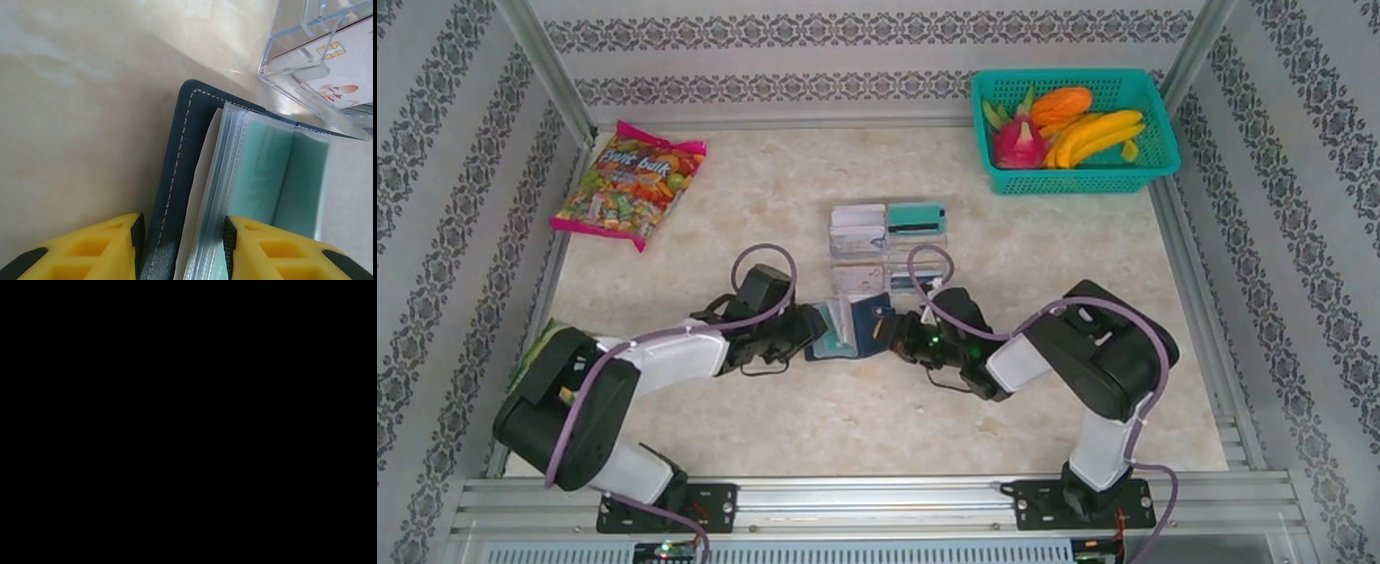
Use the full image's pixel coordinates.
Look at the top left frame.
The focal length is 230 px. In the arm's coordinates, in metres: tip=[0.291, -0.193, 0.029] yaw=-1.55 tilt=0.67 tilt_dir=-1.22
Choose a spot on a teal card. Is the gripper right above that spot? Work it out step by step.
Teal card: pixel (262, 175)
Where the gripper would land: (184, 225)
Error right in the picture: about 0.045 m
Error up in the picture: about 0.012 m
Picture right, in the arm's axes = (cos(yaw), sin(yaw)) = (cos(-1.55), sin(-1.55)) = (0.021, -1.000)
Picture up, in the arm's axes = (-sin(yaw), cos(yaw)) = (1.000, 0.021)
Move = error right * picture right + error up * picture up = 0.045 * (0.021, -1.000) + 0.012 * (1.000, 0.021) = (0.013, -0.045) m
Goal = tip + move = (0.291, -0.193) + (0.013, -0.045) = (0.304, -0.238) m
Distance to move = sqrt(0.013^2 + (-0.045)^2) = 0.047 m
Lined up (within 0.02 m)? 0.047 >= 0.02, so no
